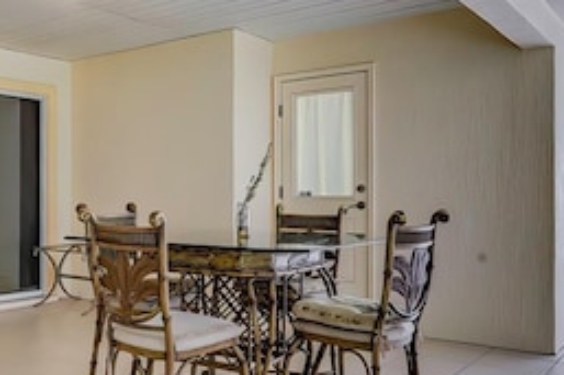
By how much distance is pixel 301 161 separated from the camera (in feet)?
18.5

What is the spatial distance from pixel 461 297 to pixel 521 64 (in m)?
1.74

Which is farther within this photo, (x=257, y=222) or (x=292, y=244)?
(x=257, y=222)

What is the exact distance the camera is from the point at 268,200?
5.66m

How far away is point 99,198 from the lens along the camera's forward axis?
6199 mm

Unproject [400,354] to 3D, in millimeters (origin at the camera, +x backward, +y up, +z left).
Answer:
(-4583, -1143, -778)

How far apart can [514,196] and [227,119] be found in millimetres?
2244

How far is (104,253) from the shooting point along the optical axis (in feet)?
8.05

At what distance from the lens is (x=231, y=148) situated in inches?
209

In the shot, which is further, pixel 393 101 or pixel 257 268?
pixel 393 101

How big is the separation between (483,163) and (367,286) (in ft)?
4.21

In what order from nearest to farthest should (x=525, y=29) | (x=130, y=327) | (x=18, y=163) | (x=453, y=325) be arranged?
(x=130, y=327), (x=525, y=29), (x=453, y=325), (x=18, y=163)

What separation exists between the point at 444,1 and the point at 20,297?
4.60m

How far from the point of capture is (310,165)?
559cm

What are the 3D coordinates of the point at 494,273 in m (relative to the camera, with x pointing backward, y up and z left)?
(-4.88, -0.61, -1.49)

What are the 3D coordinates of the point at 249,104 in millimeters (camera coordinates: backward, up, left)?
(-5475, 725, 313)

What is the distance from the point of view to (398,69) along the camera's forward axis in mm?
5180

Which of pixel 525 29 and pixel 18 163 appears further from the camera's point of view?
pixel 18 163

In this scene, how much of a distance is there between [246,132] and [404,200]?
1.40 m

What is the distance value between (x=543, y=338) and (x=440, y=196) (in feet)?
3.89

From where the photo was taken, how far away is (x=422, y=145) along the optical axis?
510 cm

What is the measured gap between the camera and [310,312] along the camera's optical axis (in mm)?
2744

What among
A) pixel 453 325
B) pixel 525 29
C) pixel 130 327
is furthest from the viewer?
pixel 453 325
